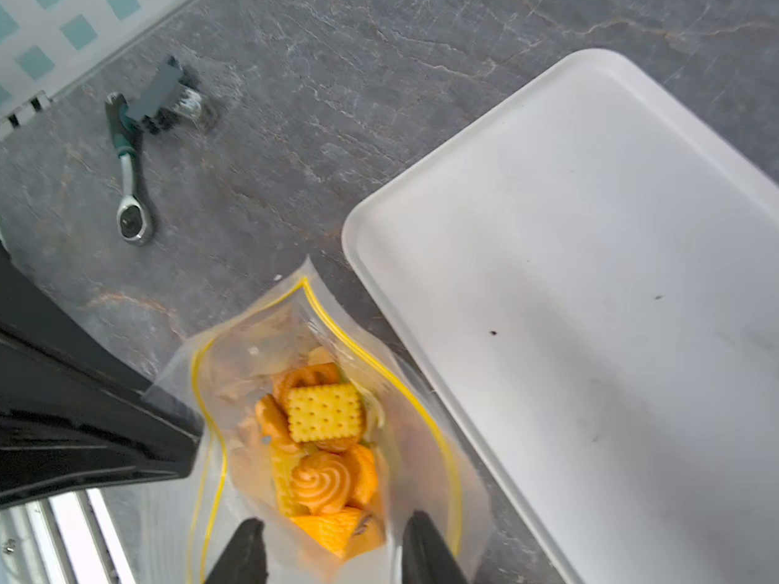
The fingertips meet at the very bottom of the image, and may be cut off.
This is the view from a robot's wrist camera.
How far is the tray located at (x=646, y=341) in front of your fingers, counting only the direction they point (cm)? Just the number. 19.0
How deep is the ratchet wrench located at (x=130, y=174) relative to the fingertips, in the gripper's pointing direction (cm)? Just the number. 33.1
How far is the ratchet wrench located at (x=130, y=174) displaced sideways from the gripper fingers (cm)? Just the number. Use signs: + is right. -18.5
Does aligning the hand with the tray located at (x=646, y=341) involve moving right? Yes.
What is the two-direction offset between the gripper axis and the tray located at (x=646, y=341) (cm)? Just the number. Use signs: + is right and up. 21.8, -5.6
